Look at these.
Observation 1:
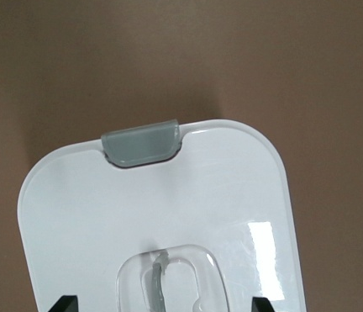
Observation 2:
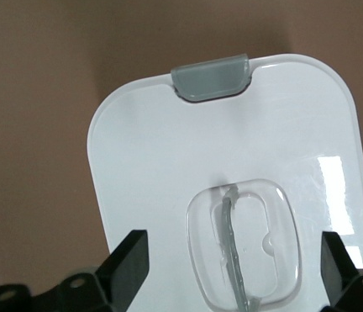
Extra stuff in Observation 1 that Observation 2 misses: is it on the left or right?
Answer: right
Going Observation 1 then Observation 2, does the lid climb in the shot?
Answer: yes
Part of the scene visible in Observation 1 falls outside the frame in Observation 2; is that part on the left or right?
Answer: right
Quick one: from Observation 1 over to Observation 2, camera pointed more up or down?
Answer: down
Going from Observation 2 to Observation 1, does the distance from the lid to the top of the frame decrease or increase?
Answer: increase
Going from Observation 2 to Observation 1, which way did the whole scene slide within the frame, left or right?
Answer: left
